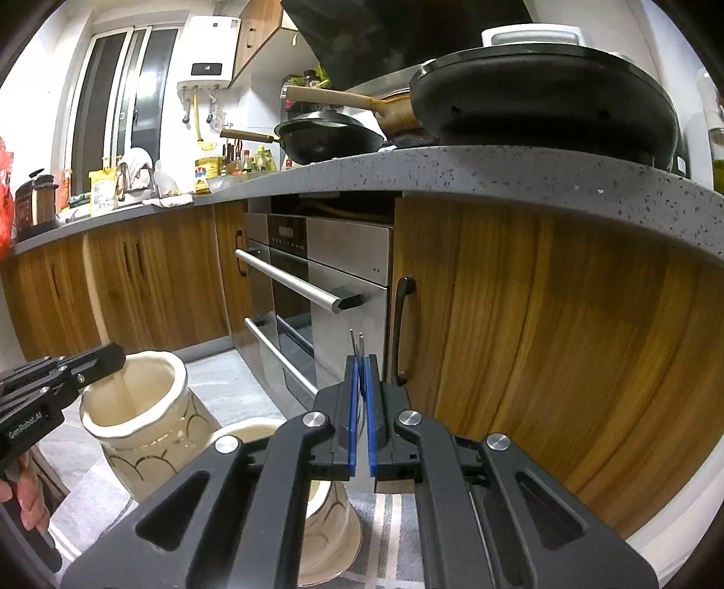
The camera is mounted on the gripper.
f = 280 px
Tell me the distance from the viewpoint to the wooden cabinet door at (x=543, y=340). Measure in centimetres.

Its depth is about 20.3 cm.

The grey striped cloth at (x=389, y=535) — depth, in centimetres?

The depth is 16.6 cm.

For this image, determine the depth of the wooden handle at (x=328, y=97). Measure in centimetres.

The depth is 42.3 cm.

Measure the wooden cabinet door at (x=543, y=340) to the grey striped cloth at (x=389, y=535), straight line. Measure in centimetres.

Estimated: 21.2 cm.

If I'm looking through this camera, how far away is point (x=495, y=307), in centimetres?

About 23.7 cm from the camera.

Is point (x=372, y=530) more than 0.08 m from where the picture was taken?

Yes.

